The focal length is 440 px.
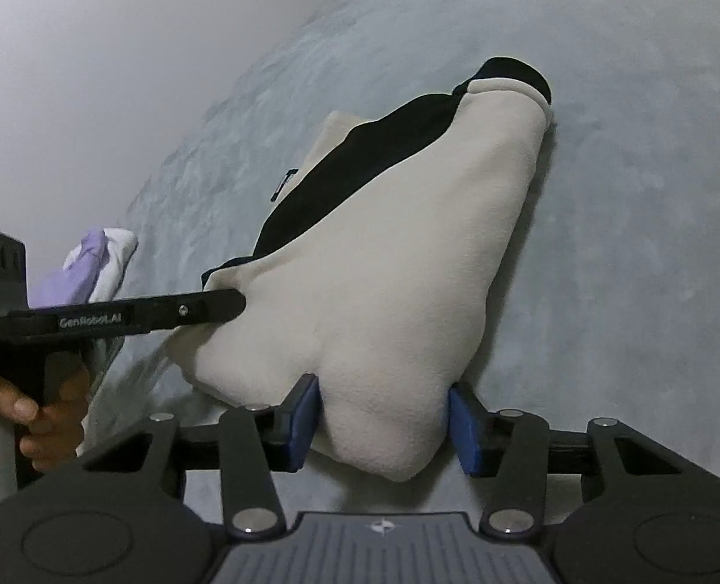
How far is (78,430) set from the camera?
0.238m

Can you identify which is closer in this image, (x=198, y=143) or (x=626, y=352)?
(x=626, y=352)

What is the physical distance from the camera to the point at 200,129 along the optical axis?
0.675 m

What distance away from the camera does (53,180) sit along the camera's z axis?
1.070 m

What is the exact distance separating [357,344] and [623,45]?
29.6cm

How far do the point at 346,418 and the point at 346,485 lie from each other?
0.060 m

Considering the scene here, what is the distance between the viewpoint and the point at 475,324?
14.8 cm

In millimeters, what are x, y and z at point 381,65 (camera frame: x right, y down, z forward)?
(21, -247, 432)

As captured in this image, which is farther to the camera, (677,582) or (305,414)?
(305,414)

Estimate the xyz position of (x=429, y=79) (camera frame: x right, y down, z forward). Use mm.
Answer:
(59, -187, 348)

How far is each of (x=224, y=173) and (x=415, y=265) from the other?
0.402m

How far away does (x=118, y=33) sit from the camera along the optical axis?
1139 millimetres

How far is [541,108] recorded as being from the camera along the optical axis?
0.616 feet

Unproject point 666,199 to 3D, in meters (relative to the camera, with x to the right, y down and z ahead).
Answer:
(0.141, -0.043, 0.162)

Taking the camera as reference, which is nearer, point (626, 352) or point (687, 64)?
point (626, 352)

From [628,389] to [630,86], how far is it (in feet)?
0.657

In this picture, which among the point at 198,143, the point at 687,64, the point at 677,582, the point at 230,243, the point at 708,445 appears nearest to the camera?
the point at 677,582

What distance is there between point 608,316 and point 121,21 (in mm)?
1658

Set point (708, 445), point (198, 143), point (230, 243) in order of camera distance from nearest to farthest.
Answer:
1. point (708, 445)
2. point (230, 243)
3. point (198, 143)

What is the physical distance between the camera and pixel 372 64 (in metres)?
0.449

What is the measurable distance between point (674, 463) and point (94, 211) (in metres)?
1.473

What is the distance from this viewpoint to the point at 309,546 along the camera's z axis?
5.3 cm

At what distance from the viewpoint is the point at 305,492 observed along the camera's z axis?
0.179 meters
